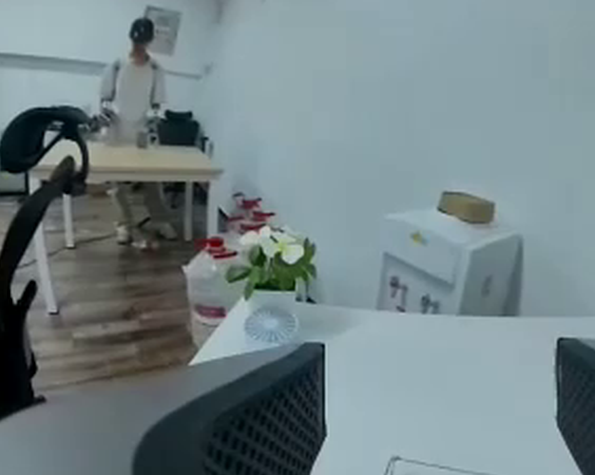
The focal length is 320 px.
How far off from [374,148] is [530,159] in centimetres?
73.5

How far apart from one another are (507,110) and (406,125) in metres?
0.454

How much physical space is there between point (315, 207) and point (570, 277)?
1.376m

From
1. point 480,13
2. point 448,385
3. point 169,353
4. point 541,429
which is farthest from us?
point 169,353

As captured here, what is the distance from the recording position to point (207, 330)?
62.69 inches

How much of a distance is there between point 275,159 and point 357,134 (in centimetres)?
96.3

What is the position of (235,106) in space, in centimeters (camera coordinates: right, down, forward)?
(-66.9, -124.2, 317.1)

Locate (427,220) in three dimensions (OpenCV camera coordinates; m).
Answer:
(0.327, -0.038, 0.780)

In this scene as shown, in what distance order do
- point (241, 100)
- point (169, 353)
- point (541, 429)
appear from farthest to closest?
point (241, 100)
point (169, 353)
point (541, 429)

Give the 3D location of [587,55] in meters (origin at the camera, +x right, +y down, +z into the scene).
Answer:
(0.720, -0.482, 0.503)

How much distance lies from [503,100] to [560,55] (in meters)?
0.226

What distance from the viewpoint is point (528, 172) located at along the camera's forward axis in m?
0.719

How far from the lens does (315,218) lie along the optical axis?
184.4cm

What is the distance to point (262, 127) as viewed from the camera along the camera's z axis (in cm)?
251.4

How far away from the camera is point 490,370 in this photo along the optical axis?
38.2 centimetres

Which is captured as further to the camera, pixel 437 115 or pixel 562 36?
pixel 437 115

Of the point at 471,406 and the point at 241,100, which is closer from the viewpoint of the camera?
the point at 471,406

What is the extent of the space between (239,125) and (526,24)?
269.6 centimetres

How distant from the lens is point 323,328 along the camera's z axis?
505 mm

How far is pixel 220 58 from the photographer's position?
381.3 centimetres

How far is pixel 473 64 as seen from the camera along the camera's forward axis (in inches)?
33.30

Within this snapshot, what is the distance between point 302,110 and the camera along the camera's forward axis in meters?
1.938

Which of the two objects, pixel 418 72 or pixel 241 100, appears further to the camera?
pixel 241 100
